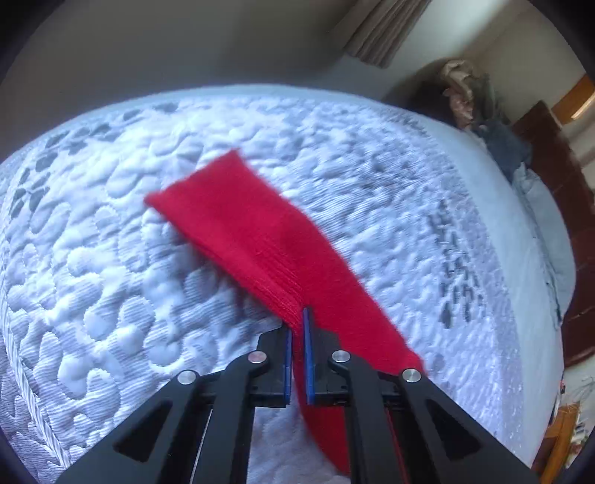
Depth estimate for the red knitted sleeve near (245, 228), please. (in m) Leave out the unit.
0.129
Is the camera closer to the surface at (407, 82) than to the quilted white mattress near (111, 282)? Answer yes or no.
No
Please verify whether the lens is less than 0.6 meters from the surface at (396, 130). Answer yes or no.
Yes
